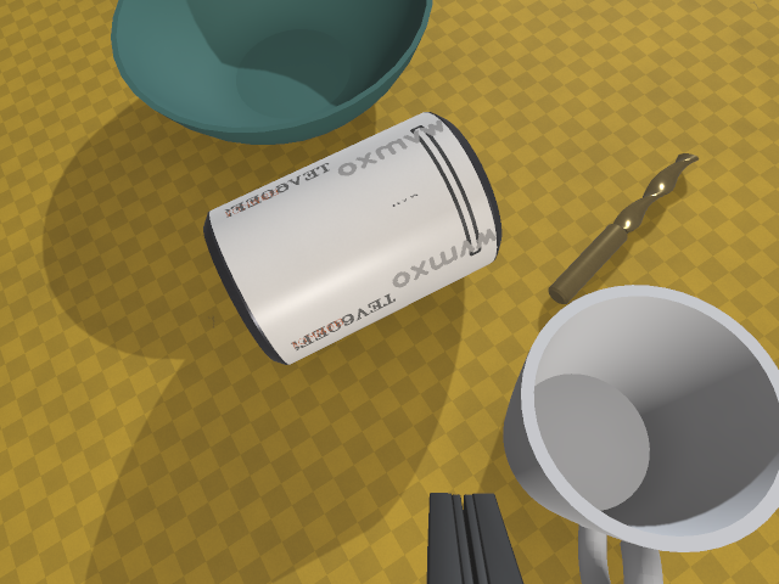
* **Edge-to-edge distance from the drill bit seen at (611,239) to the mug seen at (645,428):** 0.03m
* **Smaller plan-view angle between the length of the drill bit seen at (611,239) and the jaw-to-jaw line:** 45°
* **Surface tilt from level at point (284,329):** 60°
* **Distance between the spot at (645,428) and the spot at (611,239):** 0.09m
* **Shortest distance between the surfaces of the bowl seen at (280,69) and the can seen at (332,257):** 0.02m
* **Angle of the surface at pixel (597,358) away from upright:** 4°
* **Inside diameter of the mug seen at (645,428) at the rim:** 0.07m
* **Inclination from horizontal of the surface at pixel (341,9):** 36°
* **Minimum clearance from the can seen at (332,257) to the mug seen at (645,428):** 0.05m
